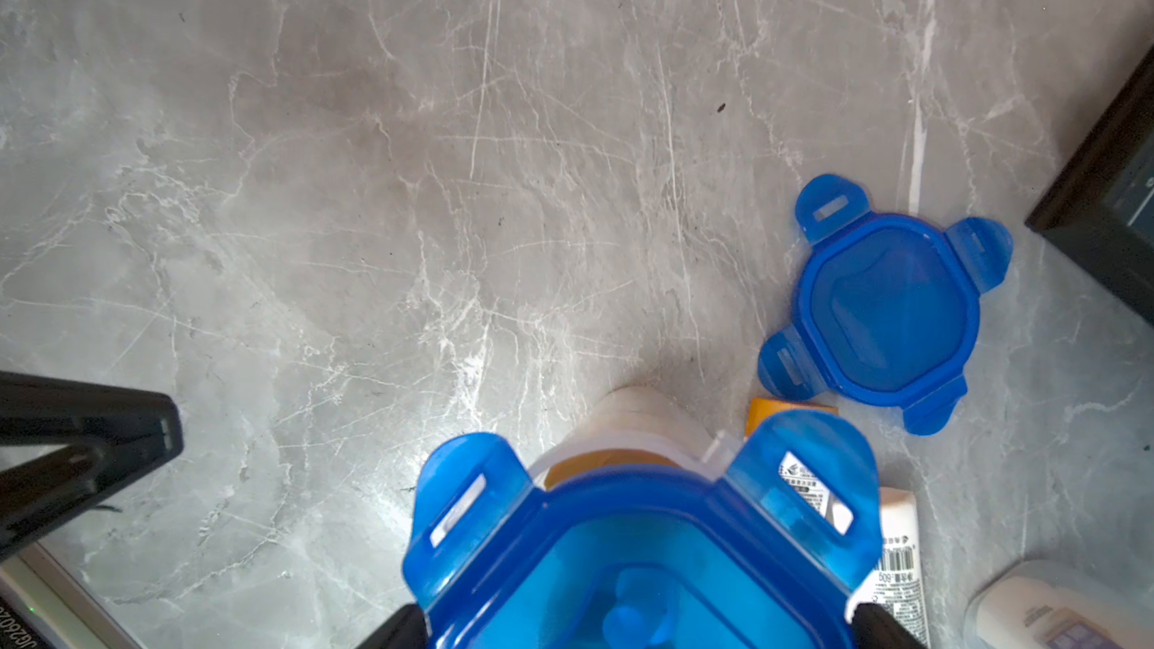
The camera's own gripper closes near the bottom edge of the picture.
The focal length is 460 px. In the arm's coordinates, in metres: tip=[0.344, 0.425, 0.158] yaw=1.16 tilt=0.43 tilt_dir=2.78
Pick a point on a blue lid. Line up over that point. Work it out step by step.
Blue lid: pixel (878, 340)
Spot straight below the gripper: (641, 628)
Error right in the picture ≈ 0.108 m
Error up in the picture ≈ 0.059 m
Picture right, in the arm's axes = (cos(yaw), sin(yaw)) = (cos(1.16), sin(1.16)) = (0.399, 0.917)
Picture up, in the arm's axes = (-sin(yaw), cos(yaw)) = (-0.917, 0.399)
Move = error right × picture right + error up × picture up = 0.108 × (0.399, 0.917) + 0.059 × (-0.917, 0.399) = (-0.011, 0.123) m
New position = tip + move = (0.344, 0.425) + (-0.011, 0.123) = (0.333, 0.548) m
Distance to move = √((-0.011)² + 0.123²) = 0.123 m
Lined up already (within 0.02 m)? 0.123 ≥ 0.02, so no
